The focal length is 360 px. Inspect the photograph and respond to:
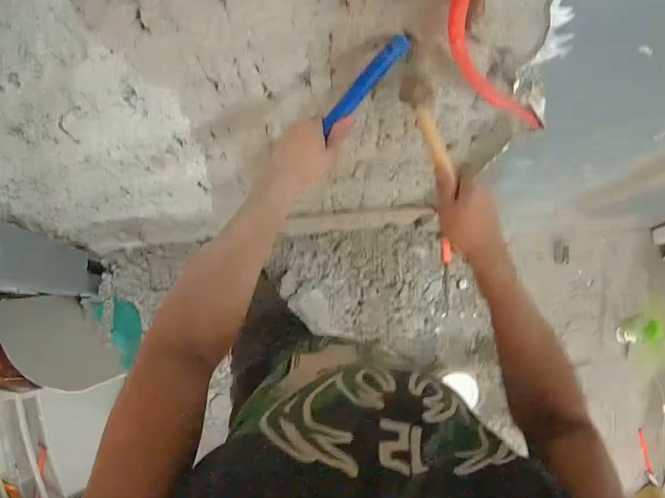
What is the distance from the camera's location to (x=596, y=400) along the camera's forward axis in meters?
1.42

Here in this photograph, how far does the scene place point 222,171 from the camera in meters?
0.86

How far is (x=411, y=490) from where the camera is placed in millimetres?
211

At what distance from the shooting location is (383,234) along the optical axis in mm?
1381

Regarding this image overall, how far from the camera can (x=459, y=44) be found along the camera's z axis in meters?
0.37

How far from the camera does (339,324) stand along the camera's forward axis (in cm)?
136.9

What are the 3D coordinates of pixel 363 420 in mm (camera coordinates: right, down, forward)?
(22, 138, 269)

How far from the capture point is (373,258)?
137.8 centimetres

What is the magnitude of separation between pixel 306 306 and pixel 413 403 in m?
1.07

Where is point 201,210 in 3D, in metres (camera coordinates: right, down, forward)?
(-0.426, -0.125, 1.120)

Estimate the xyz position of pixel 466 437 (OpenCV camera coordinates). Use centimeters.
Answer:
(11.6, 17.0, 27.7)

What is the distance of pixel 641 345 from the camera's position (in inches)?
56.24

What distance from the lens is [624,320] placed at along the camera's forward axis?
1.48 meters
